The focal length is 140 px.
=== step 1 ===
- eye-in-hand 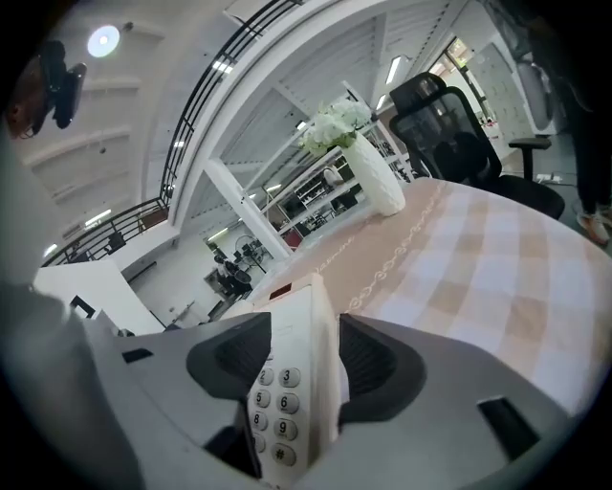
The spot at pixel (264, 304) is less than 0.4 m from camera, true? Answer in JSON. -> {"answer": true}
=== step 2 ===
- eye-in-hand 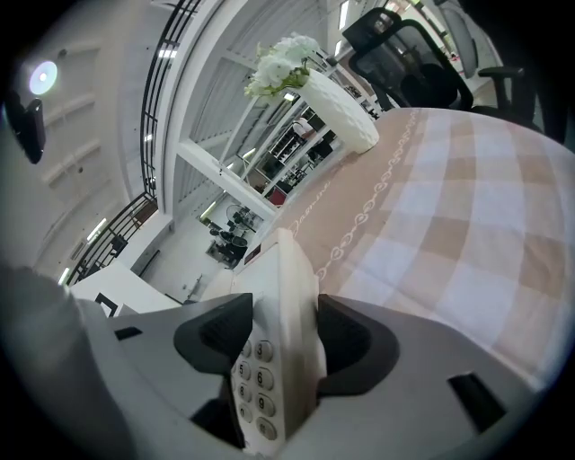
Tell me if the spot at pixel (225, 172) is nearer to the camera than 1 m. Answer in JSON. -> {"answer": false}
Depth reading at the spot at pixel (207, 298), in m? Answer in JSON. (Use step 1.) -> {"answer_m": 3.7}
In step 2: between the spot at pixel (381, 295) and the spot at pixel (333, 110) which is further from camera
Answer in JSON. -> {"answer": "spot at pixel (333, 110)"}
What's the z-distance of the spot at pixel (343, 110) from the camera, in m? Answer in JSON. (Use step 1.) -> {"answer_m": 0.2}
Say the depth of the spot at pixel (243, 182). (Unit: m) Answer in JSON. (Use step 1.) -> {"answer_m": 3.7}
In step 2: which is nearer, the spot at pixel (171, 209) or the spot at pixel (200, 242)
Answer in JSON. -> {"answer": "spot at pixel (171, 209)"}
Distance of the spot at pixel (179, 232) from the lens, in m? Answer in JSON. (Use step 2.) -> {"answer_m": 3.8}
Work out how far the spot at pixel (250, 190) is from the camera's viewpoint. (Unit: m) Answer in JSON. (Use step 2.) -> {"answer_m": 2.1}
